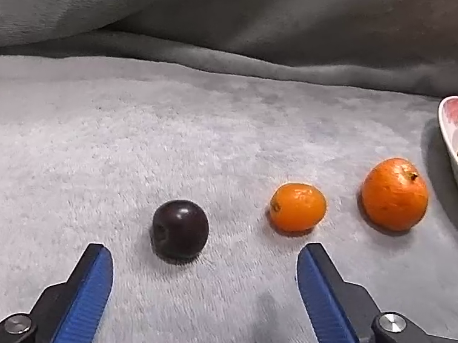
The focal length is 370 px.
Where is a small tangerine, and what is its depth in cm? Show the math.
Location: (296, 207)
Endpoints: (293, 236), (302, 182)
Size in pixels = √((302 - 293)² + (236 - 182)²) = 55 px
Physical size ≈ 2.6 cm
Depth = focal length · physical size / size in pixels = 370 · 2.6 / 55 = 17.5 cm
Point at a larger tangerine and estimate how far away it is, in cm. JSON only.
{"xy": [395, 194], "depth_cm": 17.8}
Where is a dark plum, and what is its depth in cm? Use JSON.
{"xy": [180, 228], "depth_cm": 14.6}
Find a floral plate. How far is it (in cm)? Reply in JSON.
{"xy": [455, 121], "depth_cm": 26.7}
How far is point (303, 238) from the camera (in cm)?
17.7
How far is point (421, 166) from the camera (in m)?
0.242
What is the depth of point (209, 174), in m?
0.191
